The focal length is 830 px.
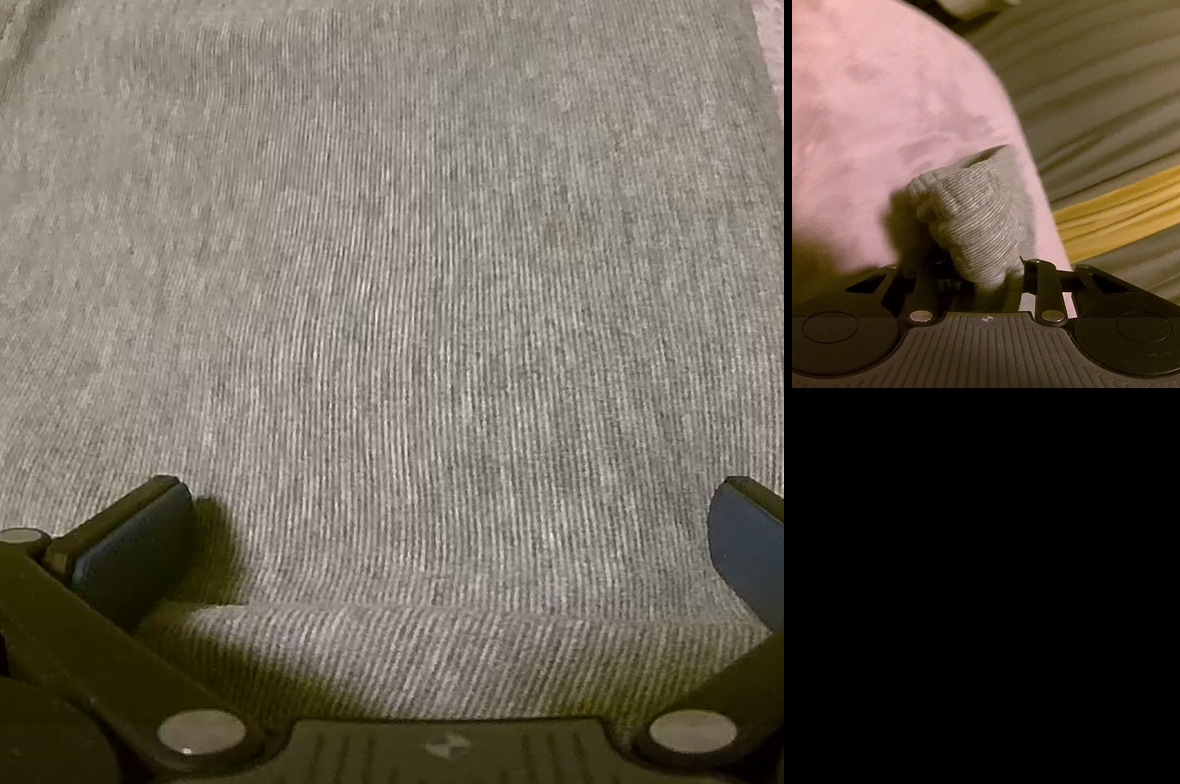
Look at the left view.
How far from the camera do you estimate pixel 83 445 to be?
18.4 cm

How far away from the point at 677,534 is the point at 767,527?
0.033 meters

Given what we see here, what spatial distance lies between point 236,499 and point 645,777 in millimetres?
126

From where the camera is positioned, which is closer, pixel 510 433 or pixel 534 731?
pixel 534 731

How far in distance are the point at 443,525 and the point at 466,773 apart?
0.103 m

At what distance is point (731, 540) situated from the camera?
12.0cm

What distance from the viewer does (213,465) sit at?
0.179 metres

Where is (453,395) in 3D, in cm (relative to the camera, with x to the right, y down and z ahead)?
(1.3, 0.1, 17.8)

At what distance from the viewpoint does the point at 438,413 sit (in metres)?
0.176

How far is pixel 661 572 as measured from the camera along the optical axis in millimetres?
134

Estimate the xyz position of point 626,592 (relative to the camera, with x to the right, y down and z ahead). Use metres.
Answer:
(0.039, 0.034, 0.133)

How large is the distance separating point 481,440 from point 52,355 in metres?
0.120

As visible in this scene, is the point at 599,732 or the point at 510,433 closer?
the point at 599,732

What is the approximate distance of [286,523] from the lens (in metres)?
0.163

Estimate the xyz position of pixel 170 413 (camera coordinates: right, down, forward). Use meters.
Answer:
(-0.052, 0.006, 0.191)

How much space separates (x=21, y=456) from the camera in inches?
7.08

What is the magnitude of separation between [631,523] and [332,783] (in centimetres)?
10.3

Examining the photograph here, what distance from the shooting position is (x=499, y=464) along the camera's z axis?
0.166 meters

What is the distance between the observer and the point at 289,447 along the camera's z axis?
0.179 metres
